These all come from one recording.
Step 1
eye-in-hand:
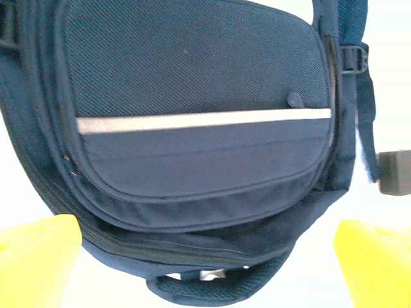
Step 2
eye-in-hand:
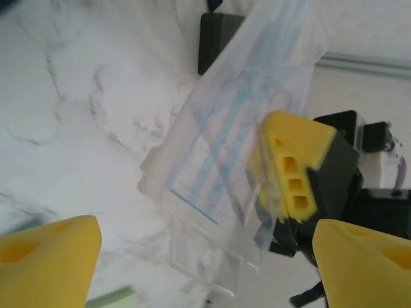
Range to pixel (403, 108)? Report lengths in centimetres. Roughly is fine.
58
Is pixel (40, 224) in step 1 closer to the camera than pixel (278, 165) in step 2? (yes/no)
yes
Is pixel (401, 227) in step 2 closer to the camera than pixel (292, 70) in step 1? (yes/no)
yes
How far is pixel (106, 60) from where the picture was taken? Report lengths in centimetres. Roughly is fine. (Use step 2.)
19
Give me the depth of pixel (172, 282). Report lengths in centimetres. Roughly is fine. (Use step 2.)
42
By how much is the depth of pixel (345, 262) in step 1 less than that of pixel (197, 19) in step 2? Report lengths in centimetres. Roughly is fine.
17
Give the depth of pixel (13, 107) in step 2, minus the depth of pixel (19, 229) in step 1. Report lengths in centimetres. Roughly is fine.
7
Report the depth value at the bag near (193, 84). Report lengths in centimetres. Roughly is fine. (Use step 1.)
19
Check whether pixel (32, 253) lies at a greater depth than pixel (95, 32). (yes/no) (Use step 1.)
no
